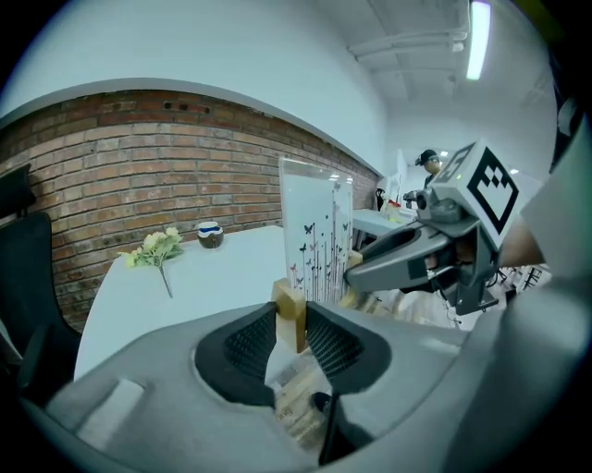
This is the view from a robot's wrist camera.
Is the spot at pixel (312, 175) in excess of 20cm from the lens?
A) No
B) Yes
A)
If I'm looking through this camera, how far away is the panel near (316, 230)?
A) 21.6cm
B) 11.5cm
B)
How far off is the spot at pixel (399, 124) from whoever took this picture?
A) 524.9cm
B) 124.4cm
C) 324.9cm
D) 201.1cm
D)
